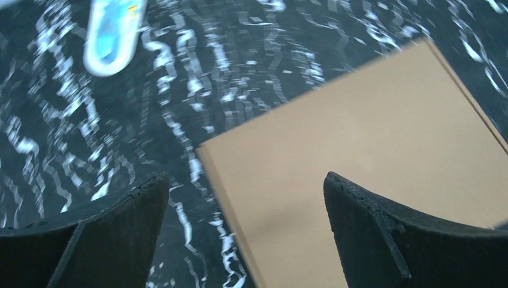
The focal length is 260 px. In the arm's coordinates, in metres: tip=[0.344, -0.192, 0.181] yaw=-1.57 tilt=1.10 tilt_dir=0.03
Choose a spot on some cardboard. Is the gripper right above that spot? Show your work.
Cardboard: pixel (392, 127)
Going straight down, the gripper lands at: (254, 188)
Gap right in the picture ≈ 0.133 m
Gap up in the picture ≈ 0.056 m
Picture right, in the arm's axes = (cos(yaw), sin(yaw)) = (cos(-1.57), sin(-1.57)) = (0.001, -1.000)
Picture up, in the arm's axes = (-sin(yaw), cos(yaw)) = (1.000, 0.001)
Move = gap right × picture right + gap up × picture up = 0.133 × (0.001, -1.000) + 0.056 × (1.000, 0.001) = (0.056, -0.133) m
Target = tip + move = (0.344, -0.192) + (0.056, -0.133) = (0.400, -0.325) m
Length of the move = √(0.056² + (-0.133)²) = 0.144 m
Lined up (within 0.02 m)? 0.144 ≥ 0.02, so no
